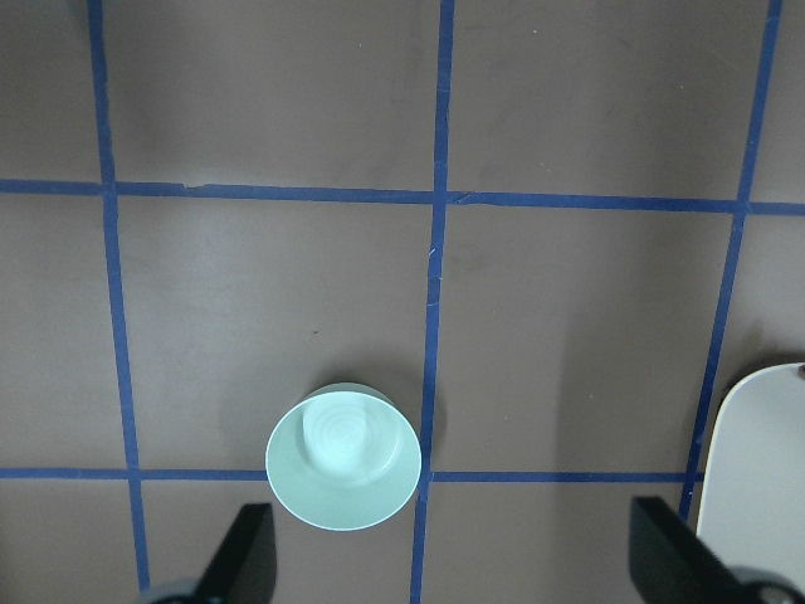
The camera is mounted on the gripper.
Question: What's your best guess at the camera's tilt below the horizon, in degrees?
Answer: 75

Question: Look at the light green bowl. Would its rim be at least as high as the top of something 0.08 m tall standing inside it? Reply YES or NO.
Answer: NO

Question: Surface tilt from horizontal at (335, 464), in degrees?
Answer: 3

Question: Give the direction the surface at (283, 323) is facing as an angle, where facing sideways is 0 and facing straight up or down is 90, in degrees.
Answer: 90

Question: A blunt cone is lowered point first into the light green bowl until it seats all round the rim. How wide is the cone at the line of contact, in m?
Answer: 0.11

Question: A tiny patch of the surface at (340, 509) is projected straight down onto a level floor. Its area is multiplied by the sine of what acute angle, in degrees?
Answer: 18

